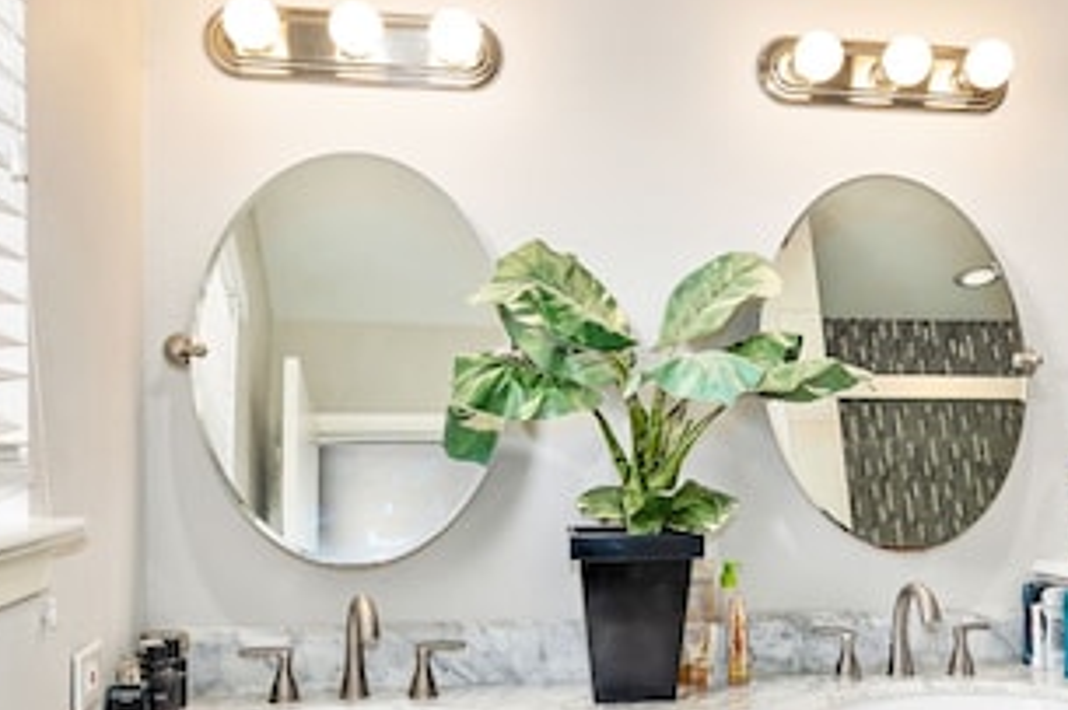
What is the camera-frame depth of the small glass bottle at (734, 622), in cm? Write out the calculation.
Edge pixels: (729, 559), (740, 686)
Physical size across the view ~ 23.1 cm
Apparent size = sqrt((740 - 729)**2 + (686 - 559)**2) = 127 px
Focal length ~ 1190 px
Depth = focal length * physical size / apparent size = 1190 * 23.1 / 127 = 216.4 cm
